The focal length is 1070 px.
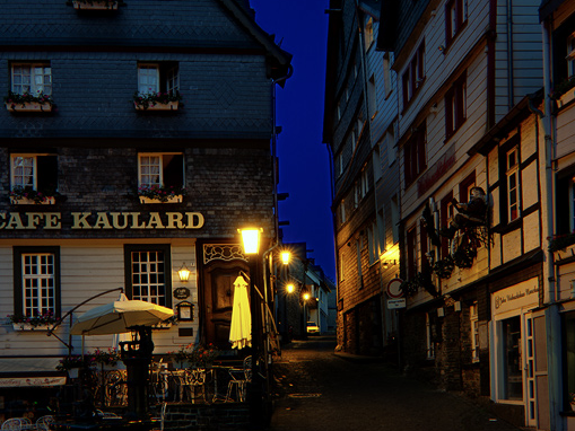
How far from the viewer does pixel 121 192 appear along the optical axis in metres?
28.2

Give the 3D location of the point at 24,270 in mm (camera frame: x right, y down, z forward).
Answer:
(-6904, 1435, 28093)

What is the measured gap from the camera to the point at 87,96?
1115 inches

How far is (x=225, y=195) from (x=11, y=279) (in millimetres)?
5985

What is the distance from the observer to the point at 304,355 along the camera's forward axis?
39719mm

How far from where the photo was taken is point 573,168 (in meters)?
17.5

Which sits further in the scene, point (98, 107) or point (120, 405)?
point (98, 107)

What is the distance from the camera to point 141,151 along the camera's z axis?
28.6m

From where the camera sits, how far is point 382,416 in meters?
21.5

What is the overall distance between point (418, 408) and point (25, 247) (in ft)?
38.0

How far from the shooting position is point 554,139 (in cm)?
1815

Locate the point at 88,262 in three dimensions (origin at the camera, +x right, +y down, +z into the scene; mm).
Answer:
(-5233, 1232, 28212)

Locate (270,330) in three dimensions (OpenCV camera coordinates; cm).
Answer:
(-47, 314, 2964)

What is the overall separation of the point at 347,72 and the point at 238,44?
1734 cm

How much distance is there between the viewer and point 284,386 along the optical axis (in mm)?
28081

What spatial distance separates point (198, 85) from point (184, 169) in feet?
7.65

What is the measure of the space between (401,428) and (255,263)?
14.3 ft

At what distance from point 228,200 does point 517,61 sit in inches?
371

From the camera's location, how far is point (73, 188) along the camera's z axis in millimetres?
28152

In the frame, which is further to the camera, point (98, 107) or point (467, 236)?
point (98, 107)

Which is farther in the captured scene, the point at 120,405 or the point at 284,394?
the point at 284,394
